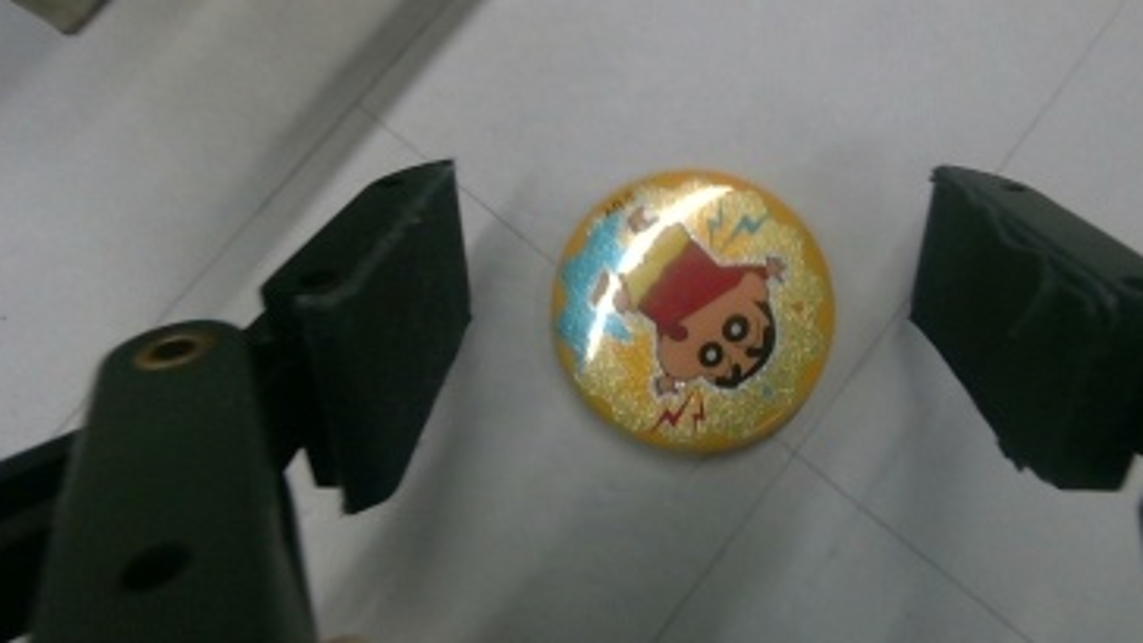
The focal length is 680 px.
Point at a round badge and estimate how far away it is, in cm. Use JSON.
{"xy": [695, 318], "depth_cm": 10.4}
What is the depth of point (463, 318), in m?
0.101
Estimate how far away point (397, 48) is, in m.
0.116
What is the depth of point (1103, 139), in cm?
11.5
